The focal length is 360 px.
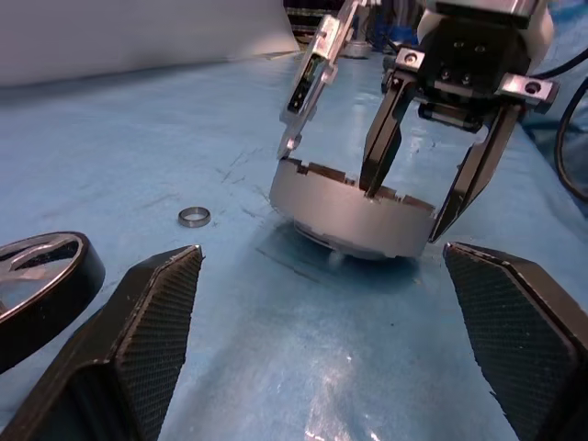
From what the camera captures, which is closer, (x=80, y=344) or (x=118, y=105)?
(x=80, y=344)

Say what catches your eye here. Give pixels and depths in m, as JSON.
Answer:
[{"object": "grey metal lid", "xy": [349, 217], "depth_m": 0.175}]

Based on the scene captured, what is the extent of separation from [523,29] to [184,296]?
0.586 ft

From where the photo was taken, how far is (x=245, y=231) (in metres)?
0.23

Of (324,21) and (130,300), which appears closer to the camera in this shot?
(130,300)

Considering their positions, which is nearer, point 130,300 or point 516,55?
point 130,300

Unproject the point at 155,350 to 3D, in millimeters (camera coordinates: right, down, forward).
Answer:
(-28, 26, 73)

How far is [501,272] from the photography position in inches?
3.05

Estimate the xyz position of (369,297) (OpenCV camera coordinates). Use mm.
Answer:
(38, 37, 183)

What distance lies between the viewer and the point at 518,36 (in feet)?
0.53

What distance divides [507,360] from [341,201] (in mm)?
110

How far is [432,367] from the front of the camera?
0.15 meters

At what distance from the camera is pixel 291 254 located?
0.692ft

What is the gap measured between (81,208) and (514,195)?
13.24 inches

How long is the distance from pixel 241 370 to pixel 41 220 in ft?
0.57

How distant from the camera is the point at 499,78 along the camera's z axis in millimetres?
167

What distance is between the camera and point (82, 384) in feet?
0.19

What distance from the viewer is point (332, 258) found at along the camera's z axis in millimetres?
210
